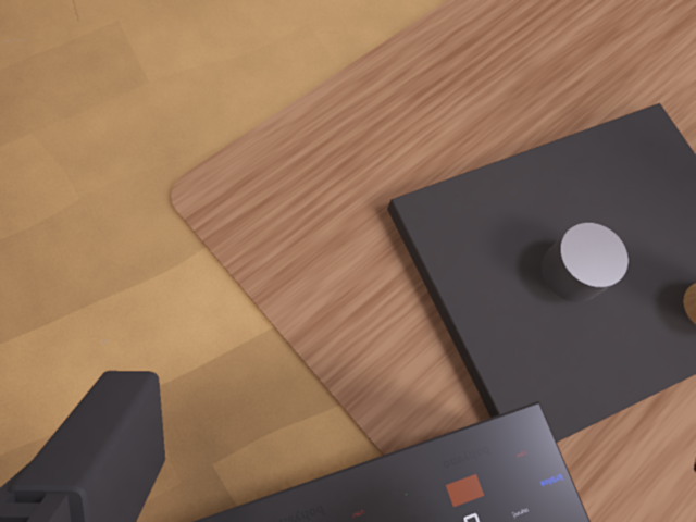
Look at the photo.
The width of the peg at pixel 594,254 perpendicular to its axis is 28 millimeters.
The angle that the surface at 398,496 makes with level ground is 0°.
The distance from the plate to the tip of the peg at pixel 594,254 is 20 millimeters.
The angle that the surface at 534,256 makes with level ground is 0°.
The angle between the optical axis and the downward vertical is 22°.
